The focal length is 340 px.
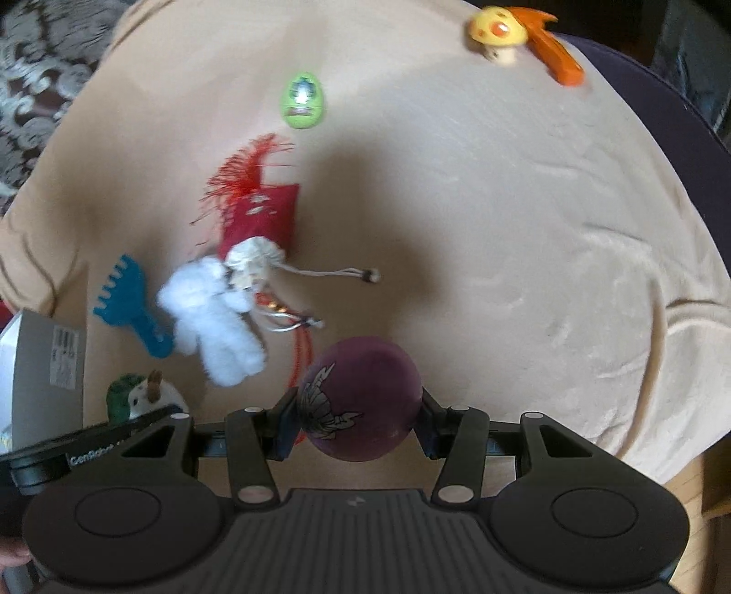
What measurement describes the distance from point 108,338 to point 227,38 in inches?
16.29

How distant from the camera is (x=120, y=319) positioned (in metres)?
0.344

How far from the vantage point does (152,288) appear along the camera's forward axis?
0.343m

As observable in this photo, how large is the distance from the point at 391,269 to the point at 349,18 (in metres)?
0.341

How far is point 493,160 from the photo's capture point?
0.849 ft

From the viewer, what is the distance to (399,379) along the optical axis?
0.106 metres

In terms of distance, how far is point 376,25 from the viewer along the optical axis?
1.029 ft

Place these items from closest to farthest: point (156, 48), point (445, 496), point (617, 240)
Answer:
point (445, 496) → point (617, 240) → point (156, 48)

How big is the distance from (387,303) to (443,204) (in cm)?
9.7

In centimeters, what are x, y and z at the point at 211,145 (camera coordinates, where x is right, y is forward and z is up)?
(-18.5, 37.0, 20.4)

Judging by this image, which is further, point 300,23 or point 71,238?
point 71,238

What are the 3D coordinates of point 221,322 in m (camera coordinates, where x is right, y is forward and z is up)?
(-0.111, 0.264, -0.016)

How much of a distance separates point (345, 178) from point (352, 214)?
0.045 meters

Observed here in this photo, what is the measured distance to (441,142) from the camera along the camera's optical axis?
28.2 cm

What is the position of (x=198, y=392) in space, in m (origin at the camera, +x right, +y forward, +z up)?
(-0.145, 0.279, -0.083)

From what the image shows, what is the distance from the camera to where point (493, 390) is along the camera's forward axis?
205mm

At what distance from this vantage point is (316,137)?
335 millimetres

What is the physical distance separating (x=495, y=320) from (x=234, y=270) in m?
0.215

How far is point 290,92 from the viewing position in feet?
1.096

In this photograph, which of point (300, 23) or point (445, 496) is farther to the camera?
point (300, 23)

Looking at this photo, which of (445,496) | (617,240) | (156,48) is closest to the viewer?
(445,496)

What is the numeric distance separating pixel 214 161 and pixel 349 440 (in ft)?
1.284

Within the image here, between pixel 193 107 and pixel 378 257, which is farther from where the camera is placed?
pixel 193 107
